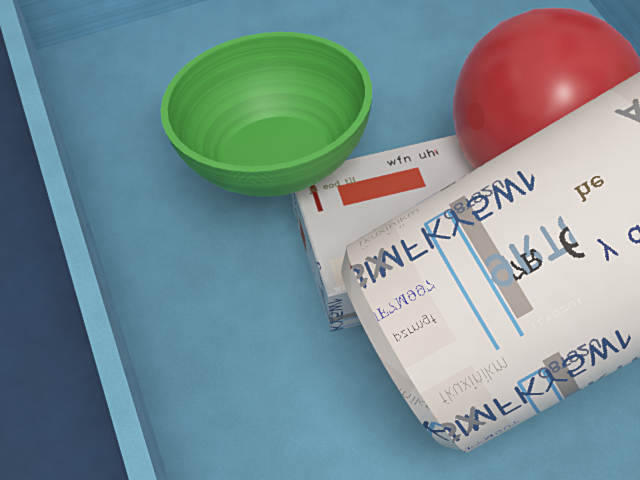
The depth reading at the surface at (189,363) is 0.423 metres.
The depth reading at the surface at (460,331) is 0.323 metres.
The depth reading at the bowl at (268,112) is 0.462 metres.
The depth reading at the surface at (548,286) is 0.319 metres.
